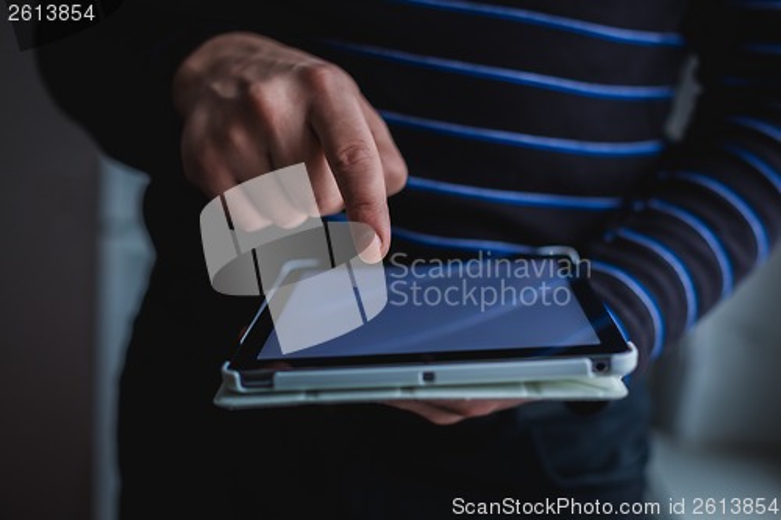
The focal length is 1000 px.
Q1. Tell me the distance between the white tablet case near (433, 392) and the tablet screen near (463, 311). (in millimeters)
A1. ~66 millimeters

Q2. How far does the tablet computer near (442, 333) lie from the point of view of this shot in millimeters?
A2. Roughly 365 millimeters from the viewpoint.

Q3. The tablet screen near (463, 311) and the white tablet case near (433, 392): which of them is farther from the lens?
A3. The tablet screen is further away.

